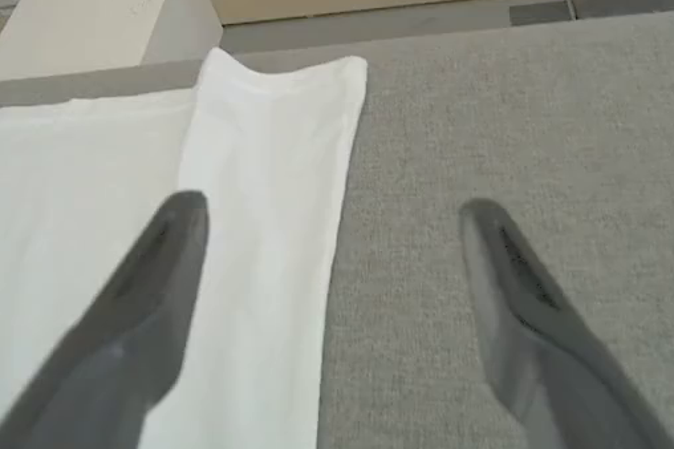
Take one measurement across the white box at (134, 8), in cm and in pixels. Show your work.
Real size ≈ 25.5 cm
Opposite edges: (7, 22), (209, 0)
Apparent size = √((209 − 7)² + (22 − 0)²) = 203 px
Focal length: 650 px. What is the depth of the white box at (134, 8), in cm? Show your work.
Distance from the camera = focal length × real size ÷ apparent size = 650 × 25.5 ÷ 203 = 81.7 cm
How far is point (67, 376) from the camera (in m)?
0.075
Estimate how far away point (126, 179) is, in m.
0.292
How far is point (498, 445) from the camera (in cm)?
18.9
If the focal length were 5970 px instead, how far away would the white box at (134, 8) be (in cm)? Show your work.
Distance from the camera = focal length × real size ÷ apparent size = 5970 × 25.5 ÷ 203 = 749.9 cm
